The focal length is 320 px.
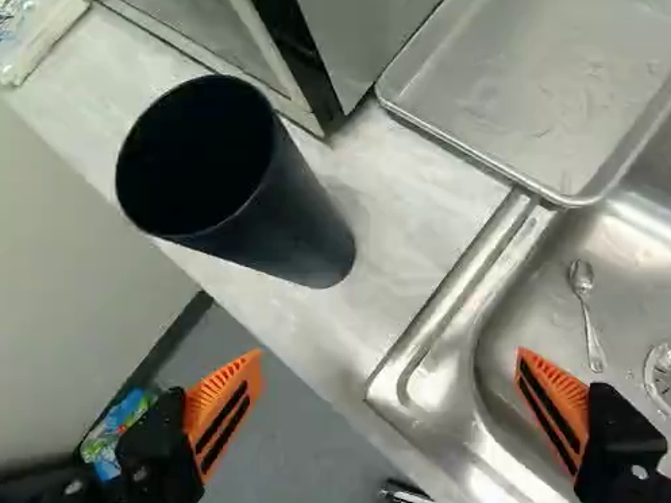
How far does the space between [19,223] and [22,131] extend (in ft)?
0.695

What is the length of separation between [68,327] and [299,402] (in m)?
0.738

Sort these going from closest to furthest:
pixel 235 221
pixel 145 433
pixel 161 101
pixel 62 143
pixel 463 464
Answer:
1. pixel 145 433
2. pixel 235 221
3. pixel 161 101
4. pixel 463 464
5. pixel 62 143

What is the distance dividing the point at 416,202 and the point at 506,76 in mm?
159

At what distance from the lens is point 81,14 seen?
559mm

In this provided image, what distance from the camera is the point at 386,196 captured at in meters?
0.330

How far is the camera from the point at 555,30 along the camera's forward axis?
32.0cm

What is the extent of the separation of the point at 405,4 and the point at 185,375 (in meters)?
1.452

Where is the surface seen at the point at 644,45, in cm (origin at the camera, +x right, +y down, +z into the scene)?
(29.8, -20.3, 28.5)

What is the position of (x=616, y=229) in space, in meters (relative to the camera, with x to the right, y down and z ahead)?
(0.405, -0.034, 0.415)

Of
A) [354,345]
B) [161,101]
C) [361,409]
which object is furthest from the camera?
[354,345]

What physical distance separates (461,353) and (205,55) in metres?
0.402

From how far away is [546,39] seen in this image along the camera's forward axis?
321 mm

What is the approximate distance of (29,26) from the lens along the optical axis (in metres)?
0.542

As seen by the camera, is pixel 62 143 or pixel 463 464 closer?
pixel 463 464

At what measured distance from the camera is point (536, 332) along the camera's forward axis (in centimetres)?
42.2

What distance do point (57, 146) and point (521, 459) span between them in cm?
66.5

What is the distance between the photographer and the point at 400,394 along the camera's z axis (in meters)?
0.271

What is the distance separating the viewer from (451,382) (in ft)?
0.848

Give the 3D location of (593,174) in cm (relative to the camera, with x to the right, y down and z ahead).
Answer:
(22.7, -6.9, 26.2)

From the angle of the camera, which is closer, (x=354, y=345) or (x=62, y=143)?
(x=354, y=345)

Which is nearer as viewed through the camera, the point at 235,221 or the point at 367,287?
the point at 235,221

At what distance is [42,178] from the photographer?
2.650ft
